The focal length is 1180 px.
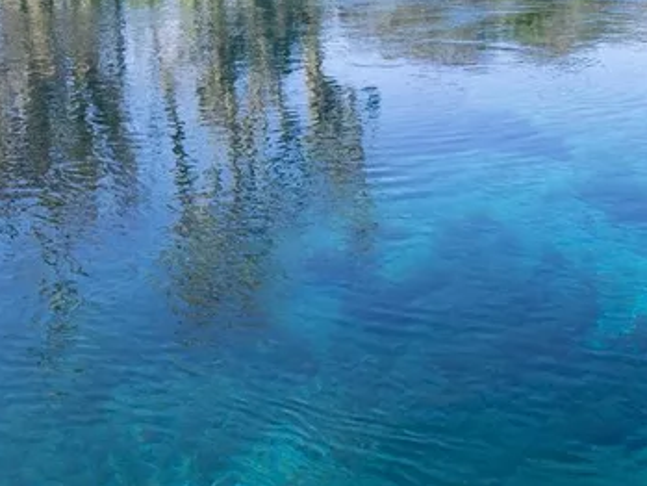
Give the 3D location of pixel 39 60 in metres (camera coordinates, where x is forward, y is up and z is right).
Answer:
(13.74, 2.10, -3.24)

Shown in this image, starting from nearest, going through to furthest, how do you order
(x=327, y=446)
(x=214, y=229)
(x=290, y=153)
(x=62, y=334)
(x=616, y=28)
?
(x=327, y=446), (x=62, y=334), (x=214, y=229), (x=290, y=153), (x=616, y=28)

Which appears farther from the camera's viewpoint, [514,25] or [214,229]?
[514,25]

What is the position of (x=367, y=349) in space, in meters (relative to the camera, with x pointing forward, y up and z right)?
(6.68, -0.60, 0.26)

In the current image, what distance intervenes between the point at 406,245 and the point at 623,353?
196cm

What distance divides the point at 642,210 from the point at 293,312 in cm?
300

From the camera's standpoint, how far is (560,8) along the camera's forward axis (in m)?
17.0

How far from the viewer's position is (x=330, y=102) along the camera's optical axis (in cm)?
1170

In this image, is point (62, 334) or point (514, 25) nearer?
point (62, 334)

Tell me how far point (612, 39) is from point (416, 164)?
5.88 meters

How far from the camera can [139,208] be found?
8818 mm

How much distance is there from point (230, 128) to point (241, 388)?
4.84 meters

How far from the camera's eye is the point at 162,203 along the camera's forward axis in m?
8.91

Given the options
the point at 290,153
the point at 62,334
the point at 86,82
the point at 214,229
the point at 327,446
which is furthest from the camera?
the point at 86,82

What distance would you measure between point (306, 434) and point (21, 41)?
33.8 ft

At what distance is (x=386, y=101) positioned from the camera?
11.8 m

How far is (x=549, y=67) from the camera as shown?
43.3 feet

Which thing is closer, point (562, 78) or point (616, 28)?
point (562, 78)

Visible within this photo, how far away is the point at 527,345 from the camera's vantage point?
664 cm

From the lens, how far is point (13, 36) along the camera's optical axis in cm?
1528

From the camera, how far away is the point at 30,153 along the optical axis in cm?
1025

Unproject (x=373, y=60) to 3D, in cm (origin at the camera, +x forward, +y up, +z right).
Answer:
(1366, 213, 59)

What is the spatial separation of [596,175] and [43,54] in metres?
7.38
